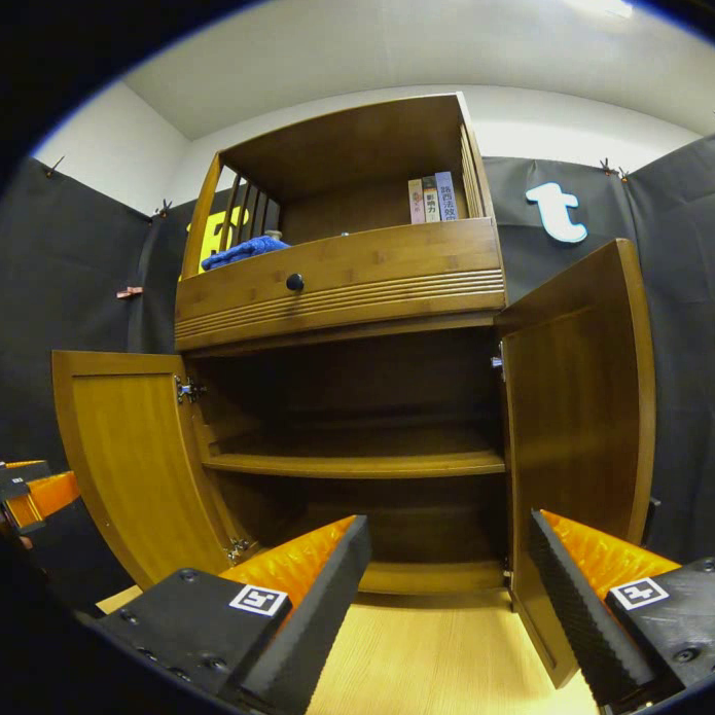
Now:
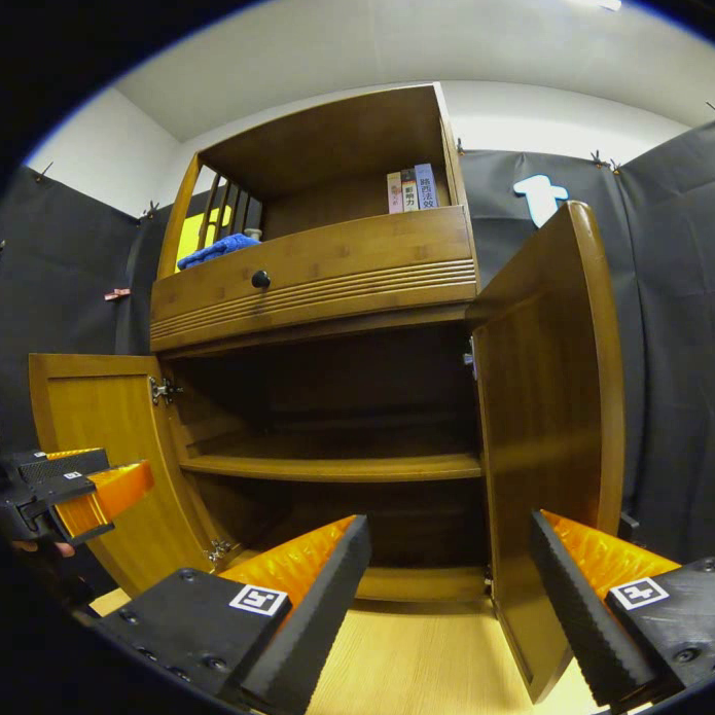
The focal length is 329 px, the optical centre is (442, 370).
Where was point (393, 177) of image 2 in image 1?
[414, 184]
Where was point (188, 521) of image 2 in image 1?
[209, 518]
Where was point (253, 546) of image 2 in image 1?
[268, 545]
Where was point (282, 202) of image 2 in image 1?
[299, 204]
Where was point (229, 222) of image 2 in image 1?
[246, 223]
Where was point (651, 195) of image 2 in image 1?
[658, 204]
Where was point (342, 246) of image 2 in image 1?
[375, 253]
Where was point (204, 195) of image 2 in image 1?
[223, 196]
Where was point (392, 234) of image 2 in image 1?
[425, 242]
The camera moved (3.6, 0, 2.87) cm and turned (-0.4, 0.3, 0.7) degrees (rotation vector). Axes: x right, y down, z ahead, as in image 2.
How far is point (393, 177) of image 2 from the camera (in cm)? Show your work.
In image 1: (414, 184)
Lens distortion: too large to triangulate
Depth ≈ 63.2 cm
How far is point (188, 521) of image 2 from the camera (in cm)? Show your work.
In image 1: (209, 518)
Lens distortion: too large to triangulate
Depth ≈ 41.7 cm
